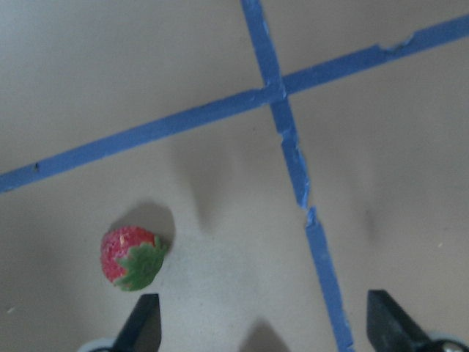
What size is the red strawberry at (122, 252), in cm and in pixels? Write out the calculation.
True size ≈ 3.3 cm
Opposite edges: (102, 240), (156, 273)
Apparent size = √((156 - 102)² + (273 - 240)²) = 63 px
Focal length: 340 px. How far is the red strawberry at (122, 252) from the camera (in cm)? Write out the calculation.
Depth = focal length · true size / apparent size = 340 · 3.3 / 63 = 17.8 cm
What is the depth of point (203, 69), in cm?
17.3
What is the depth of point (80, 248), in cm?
19.5
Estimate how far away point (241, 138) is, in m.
0.18
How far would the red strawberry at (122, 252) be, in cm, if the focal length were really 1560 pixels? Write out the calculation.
Depth = focal length · true size / apparent size = 1560 · 3.3 / 63 = 81.7 cm
